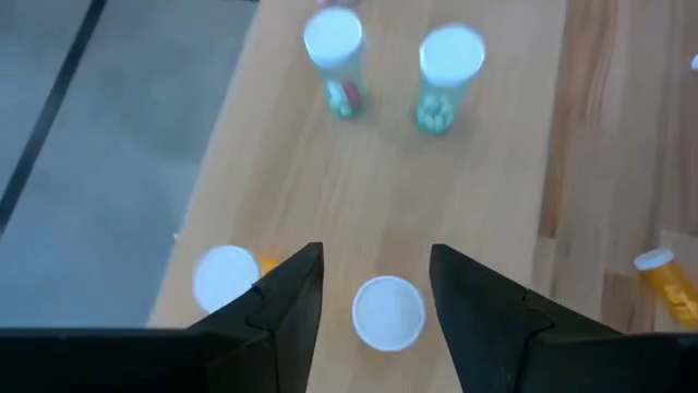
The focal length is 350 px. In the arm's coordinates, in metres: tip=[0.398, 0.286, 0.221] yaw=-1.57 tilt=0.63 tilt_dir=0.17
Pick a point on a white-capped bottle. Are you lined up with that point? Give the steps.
White-capped bottle: at (388, 312)
Spot straight below the gripper: (389, 275)
Error right in the picture ≈ 0.001 m
Error up in the picture ≈ -0.016 m
Picture right, in the arm's axes = (cos(yaw), sin(yaw)) = (cos(-1.57), sin(-1.57)) = (0.001, -1.000)
Picture up, in the arm's axes = (-sin(yaw), cos(yaw)) = (1.000, 0.001)
Move = error right × picture right + error up × picture up = 0.001 × (0.001, -1.000) + (-0.016) × (1.000, 0.001) = (-0.016, -0.001) m
New position = tip + move = (0.398, 0.286) + (-0.016, -0.001) = (0.382, 0.285) m
Length of the move = √((-0.016)² + (-0.001)²) = 0.016 m
Lined up (within 0.02 m)? 0.016 < 0.02, so yes
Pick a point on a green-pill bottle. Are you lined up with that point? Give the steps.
Green-pill bottle: at (452, 60)
Spot straight below the gripper: (389, 275)
Error right in the picture ≈ 0.030 m
Error up in the picture ≈ 0.085 m
Picture right, in the arm's axes = (cos(yaw), sin(yaw)) = (cos(-1.57), sin(-1.57)) = (0.001, -1.000)
Picture up, in the arm's axes = (-sin(yaw), cos(yaw)) = (1.000, 0.001)
Move = error right × picture right + error up × picture up = 0.030 × (0.001, -1.000) + 0.085 × (1.000, 0.001) = (0.085, -0.030) m
New position = tip + move = (0.398, 0.286) + (0.085, -0.030) = (0.483, 0.256) m
Length of the move = √(0.085² + (-0.030)²) = 0.090 m
Lined up (within 0.02 m)? 0.090 ≥ 0.02, so no
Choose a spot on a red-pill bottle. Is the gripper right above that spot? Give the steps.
Red-pill bottle: at (332, 49)
Spot straight below the gripper: (389, 275)
Error right in the picture ≈ -0.021 m
Error up in the picture ≈ 0.093 m
Picture right, in the arm's axes = (cos(yaw), sin(yaw)) = (cos(-1.57), sin(-1.57)) = (0.001, -1.000)
Picture up, in the arm's axes = (-sin(yaw), cos(yaw)) = (1.000, 0.001)
Move = error right × picture right + error up × picture up = -0.021 × (0.001, -1.000) + 0.093 × (1.000, 0.001) = (0.093, 0.021) m
New position = tip + move = (0.398, 0.286) + (0.093, 0.021) = (0.491, 0.307) m
Length of the move = √(0.093² + 0.021²) = 0.095 m
Lined up (within 0.02 m)? 0.095 ≥ 0.02, so no
